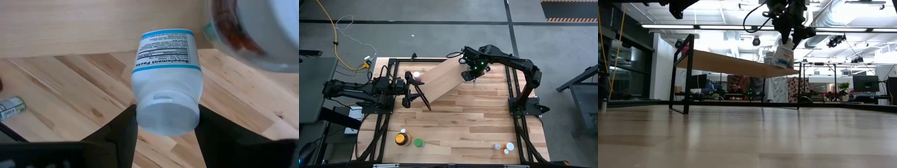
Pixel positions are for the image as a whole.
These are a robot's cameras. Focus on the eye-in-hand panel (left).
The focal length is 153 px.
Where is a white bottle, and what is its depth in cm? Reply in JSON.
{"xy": [166, 82], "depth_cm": 8.6}
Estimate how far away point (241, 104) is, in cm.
29.8
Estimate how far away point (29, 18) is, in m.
0.179
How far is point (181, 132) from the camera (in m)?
0.093
